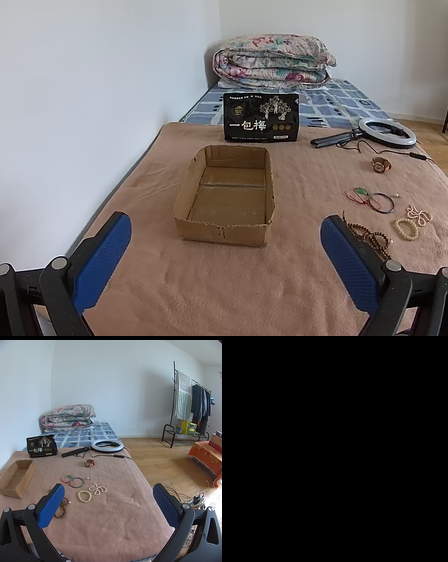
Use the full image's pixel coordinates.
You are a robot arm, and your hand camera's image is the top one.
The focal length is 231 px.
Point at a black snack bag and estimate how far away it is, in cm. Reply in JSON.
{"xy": [261, 122], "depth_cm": 69.2}
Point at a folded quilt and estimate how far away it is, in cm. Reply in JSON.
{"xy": [273, 61], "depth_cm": 125.4}
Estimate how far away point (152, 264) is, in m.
0.351
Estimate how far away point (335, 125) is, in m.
0.835
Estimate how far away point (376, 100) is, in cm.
165.3
